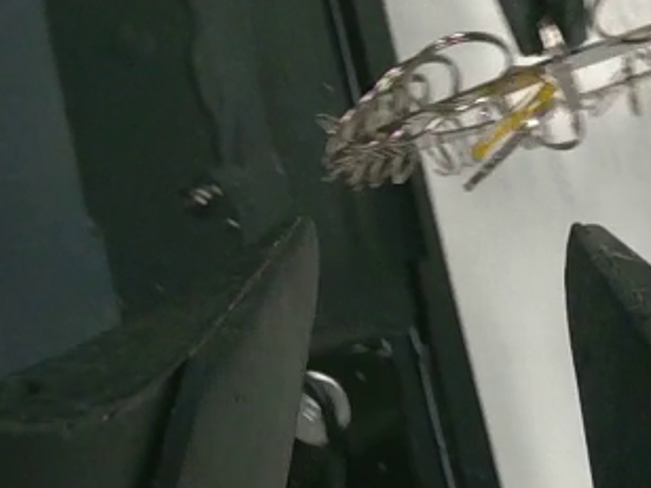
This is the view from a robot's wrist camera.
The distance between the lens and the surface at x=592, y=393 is 125 millimetres.
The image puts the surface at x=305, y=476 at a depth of 371 millimetres.
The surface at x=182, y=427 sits 84 millimetres from the camera.
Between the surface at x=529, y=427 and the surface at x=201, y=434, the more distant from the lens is the surface at x=529, y=427.
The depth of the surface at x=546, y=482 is 357 millimetres.
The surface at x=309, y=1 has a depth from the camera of 370 millimetres.
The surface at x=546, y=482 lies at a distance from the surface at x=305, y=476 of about 102 millimetres.
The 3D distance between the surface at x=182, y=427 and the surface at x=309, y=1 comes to 313 millimetres.
